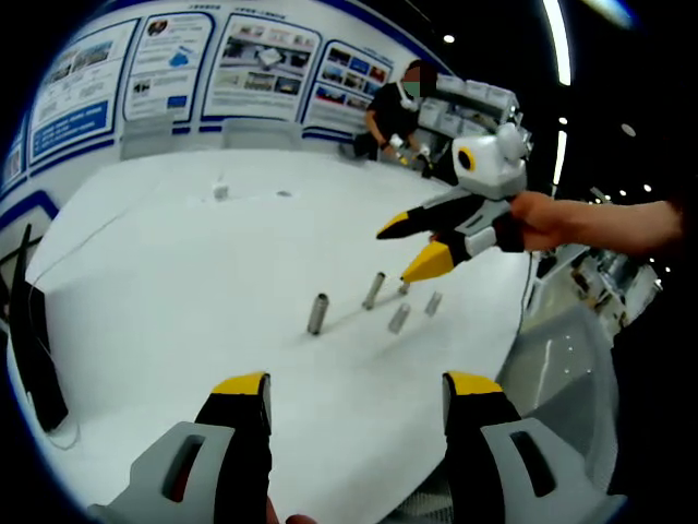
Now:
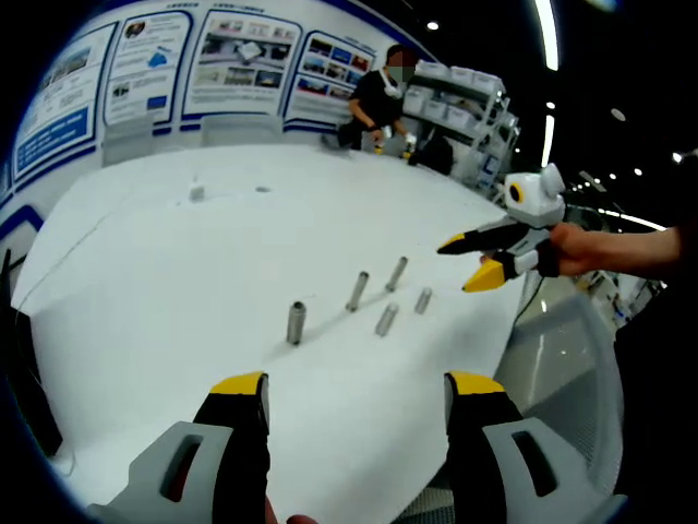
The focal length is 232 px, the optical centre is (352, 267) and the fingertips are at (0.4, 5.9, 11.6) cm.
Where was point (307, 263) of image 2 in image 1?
[326, 263]
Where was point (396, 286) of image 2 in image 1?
[408, 289]
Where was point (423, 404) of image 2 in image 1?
[426, 403]
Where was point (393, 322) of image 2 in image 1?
[405, 321]
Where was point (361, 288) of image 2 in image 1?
[377, 288]
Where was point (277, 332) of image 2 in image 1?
[298, 322]
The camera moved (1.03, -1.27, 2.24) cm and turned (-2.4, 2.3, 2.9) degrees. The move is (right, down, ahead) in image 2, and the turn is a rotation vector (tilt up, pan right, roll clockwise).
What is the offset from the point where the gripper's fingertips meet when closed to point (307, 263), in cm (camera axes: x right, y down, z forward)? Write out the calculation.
Match in image 1: (326, 263)
Lens distortion: small
With the camera's turn undone = (326, 263) rotated by (2.4, -2.3, -2.9) degrees = (316, 255)
Disparity in x = 316 - 307 = 9 px, too small to triangulate
Depth by eye ≈ 34.2 cm
Right of the camera ≈ -6.9 cm
Down from the camera ≈ -0.6 cm
Offset = (right, down, depth) - fingertips = (-6.9, -0.6, 34.2) - (0.4, 5.9, 11.6) = (-7.3, -6.5, 22.6) cm
Between the fingers? no
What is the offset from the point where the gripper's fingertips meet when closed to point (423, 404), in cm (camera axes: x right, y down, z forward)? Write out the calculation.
Match in image 1: (426, 403)
Lens distortion: too large to triangulate
Depth by eye ≈ 20.8 cm
Right of the camera ≈ 7.5 cm
Down from the camera ≈ 14.6 cm
Offset = (right, down, depth) - fingertips = (7.5, 14.6, 20.8) - (0.4, 5.9, 11.6) = (7.1, 8.7, 9.2) cm
Between the fingers? no
